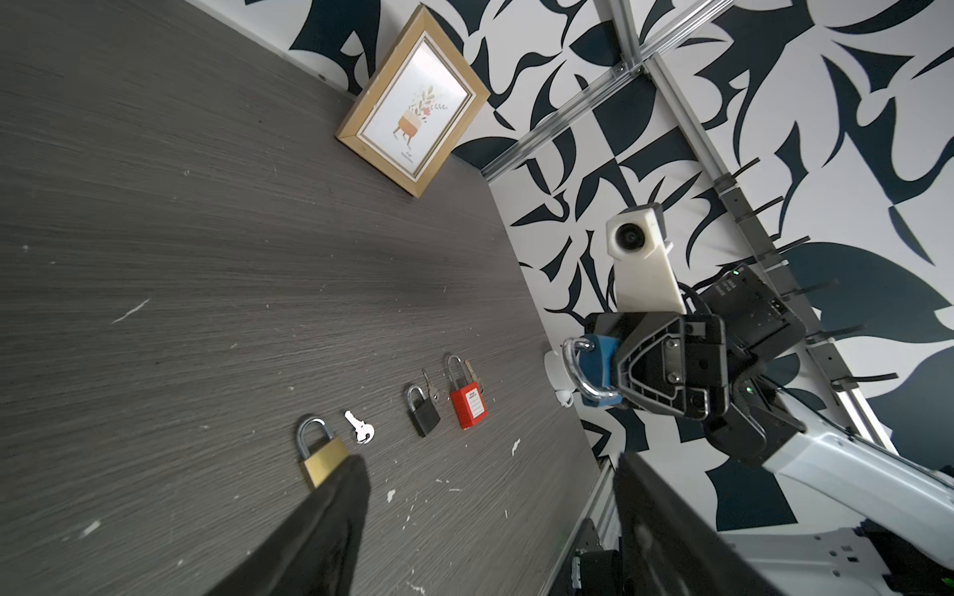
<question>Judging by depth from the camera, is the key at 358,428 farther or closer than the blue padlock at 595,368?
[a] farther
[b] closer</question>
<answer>[a]</answer>
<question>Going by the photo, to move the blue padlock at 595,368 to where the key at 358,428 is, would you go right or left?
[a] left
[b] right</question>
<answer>[a]</answer>
